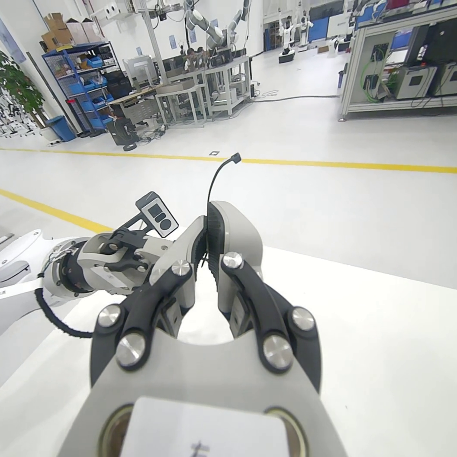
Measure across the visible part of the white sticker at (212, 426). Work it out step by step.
True size ≈ 3.5 cm
Edges: (128, 426), (284, 426)
Apparent size = 284 - 128 = 156 px
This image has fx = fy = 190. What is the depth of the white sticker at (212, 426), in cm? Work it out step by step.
Distance = focal length · true size / apparent size = 190 · 3.5 / 156 = 4.3 cm
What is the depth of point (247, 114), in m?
3.566
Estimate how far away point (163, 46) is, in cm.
415.1
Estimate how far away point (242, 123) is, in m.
3.242
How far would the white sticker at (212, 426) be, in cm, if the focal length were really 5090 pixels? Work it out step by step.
Distance = focal length · true size / apparent size = 5090 · 3.5 / 156 = 114.2 cm
